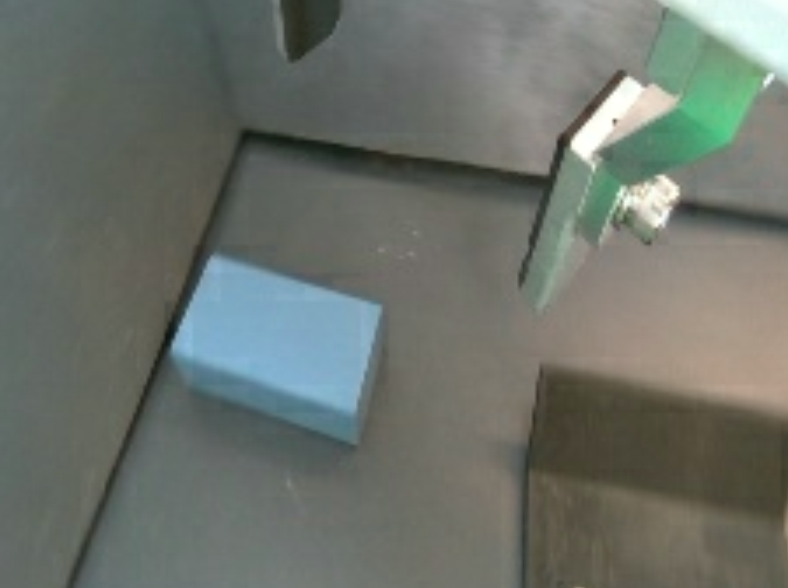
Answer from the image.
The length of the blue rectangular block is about 10.2 centimetres.
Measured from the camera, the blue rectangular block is 28.3 centimetres away.
